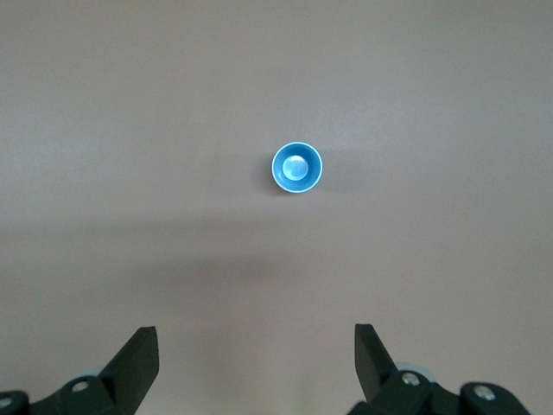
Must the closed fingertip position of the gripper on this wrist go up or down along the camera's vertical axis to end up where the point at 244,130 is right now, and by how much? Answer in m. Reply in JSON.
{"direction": "up", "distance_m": 0.206}

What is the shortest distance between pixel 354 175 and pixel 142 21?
1.583ft

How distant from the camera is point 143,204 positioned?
0.65 meters

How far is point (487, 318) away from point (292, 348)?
0.39 meters

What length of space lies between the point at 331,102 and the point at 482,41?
0.28 meters

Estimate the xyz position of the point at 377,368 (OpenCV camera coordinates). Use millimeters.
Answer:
(34, 56, 115)

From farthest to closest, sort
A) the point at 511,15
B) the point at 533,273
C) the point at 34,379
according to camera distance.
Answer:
the point at 34,379 → the point at 533,273 → the point at 511,15

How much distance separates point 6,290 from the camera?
26.67 inches

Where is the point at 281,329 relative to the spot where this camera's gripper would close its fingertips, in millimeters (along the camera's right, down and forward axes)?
(16, 181, 502)

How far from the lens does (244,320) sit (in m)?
0.67

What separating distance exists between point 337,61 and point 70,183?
0.56 m

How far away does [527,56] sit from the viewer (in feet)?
1.93

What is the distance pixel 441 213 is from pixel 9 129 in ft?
2.76

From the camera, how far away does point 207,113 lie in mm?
622

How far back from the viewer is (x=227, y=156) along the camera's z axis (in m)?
0.63

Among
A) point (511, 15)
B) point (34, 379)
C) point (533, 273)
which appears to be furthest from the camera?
point (34, 379)

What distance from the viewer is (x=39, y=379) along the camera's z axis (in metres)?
0.70

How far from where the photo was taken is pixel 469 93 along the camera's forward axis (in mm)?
599

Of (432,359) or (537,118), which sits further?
(432,359)

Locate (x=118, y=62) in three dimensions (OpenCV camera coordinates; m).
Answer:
(-0.298, -0.272, 0.617)

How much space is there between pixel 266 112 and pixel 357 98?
0.17 m

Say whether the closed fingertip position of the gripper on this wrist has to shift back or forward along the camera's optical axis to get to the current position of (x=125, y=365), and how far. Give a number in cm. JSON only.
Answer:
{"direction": "back", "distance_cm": 4.5}

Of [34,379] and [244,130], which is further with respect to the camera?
[34,379]

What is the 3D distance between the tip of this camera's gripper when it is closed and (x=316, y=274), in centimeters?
49.8

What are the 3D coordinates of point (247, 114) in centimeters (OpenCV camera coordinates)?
(-5.8, -17.5, 62.0)

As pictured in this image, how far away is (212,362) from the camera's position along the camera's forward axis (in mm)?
680

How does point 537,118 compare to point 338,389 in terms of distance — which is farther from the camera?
point 338,389
